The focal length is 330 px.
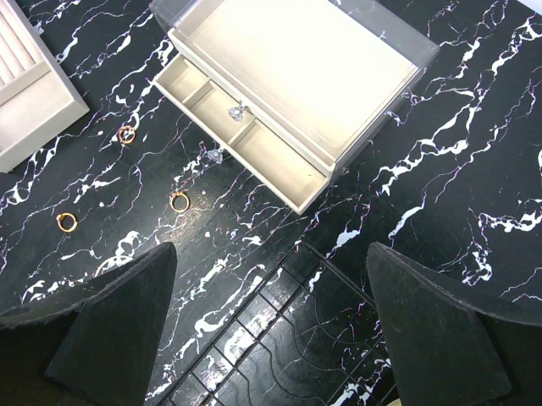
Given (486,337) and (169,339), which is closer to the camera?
(486,337)

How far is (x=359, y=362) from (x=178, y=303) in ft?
0.676

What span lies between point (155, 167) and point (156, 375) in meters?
0.237

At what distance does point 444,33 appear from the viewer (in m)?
0.387

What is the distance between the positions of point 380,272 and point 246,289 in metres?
0.255

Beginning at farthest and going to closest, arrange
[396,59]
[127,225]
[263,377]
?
[127,225] > [263,377] > [396,59]

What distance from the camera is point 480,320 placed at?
0.223 ft

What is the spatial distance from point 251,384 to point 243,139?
0.268 m

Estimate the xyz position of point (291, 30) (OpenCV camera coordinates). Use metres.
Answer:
(0.017, -0.175, 0.327)

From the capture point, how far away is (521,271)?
34.3cm

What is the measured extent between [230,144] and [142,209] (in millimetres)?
132

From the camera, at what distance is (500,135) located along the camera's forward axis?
1.196 feet

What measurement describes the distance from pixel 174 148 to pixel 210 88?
0.083 meters

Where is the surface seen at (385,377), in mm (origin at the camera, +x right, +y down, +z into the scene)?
(115, 177, 341)

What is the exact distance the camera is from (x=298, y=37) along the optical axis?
0.327 m

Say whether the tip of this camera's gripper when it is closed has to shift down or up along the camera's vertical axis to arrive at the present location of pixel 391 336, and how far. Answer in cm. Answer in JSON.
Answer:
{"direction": "down", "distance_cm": 2.7}

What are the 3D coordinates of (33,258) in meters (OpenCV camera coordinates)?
(-0.290, 0.062, 0.394)

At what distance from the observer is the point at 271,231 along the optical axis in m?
0.373

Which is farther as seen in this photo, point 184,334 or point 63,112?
point 63,112

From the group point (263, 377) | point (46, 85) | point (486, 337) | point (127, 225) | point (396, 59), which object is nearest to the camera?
point (486, 337)

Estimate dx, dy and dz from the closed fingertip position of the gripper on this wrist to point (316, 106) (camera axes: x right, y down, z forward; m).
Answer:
(0.042, -0.115, 0.169)

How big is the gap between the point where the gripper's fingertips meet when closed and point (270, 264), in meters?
0.223

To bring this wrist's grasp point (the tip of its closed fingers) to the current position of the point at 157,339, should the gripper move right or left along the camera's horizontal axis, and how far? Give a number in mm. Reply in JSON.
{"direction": "left", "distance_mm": 42}

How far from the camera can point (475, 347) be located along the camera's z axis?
0.069m

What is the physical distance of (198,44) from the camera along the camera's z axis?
341 millimetres

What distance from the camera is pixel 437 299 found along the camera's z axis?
0.085 meters

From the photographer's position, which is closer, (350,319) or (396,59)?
(396,59)
